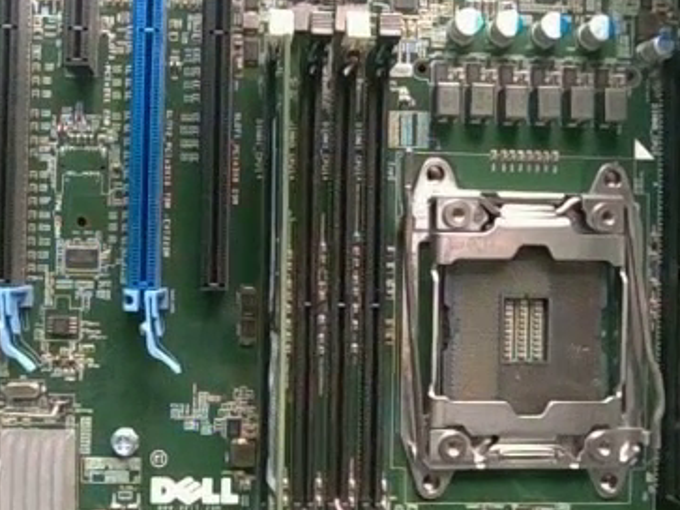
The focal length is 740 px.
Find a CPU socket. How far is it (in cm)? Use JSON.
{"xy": [525, 329], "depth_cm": 22.8}
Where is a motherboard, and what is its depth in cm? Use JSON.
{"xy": [334, 188], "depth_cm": 22.5}
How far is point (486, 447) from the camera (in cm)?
22.5
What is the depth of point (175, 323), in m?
0.23
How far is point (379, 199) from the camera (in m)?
0.23
